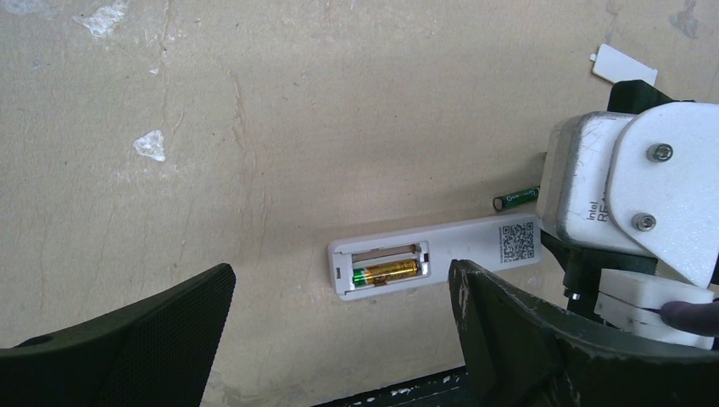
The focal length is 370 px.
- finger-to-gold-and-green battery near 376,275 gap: 3.5 inches
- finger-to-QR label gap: 5.9 inches
